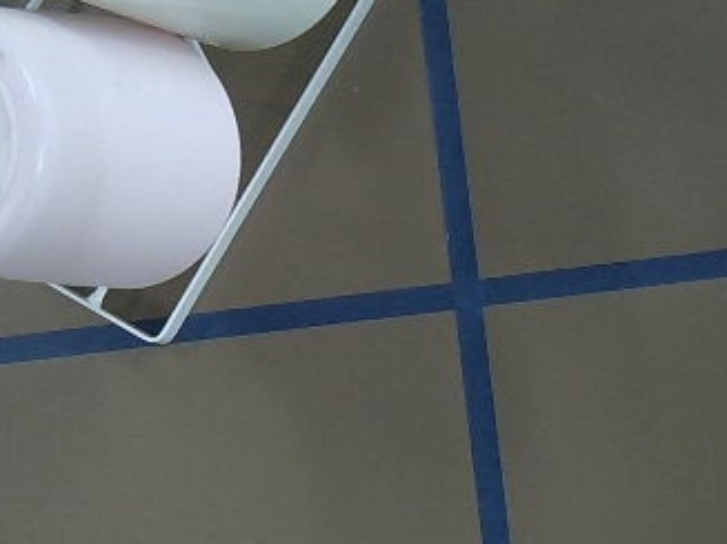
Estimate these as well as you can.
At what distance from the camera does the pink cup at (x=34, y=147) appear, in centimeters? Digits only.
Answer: 22.2
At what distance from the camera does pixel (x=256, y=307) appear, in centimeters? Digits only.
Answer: 37.8
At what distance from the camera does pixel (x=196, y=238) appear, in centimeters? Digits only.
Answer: 28.6
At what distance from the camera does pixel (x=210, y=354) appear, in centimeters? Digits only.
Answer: 37.7
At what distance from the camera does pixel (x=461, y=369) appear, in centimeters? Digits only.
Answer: 37.0
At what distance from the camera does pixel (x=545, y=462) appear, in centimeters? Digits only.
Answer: 36.4
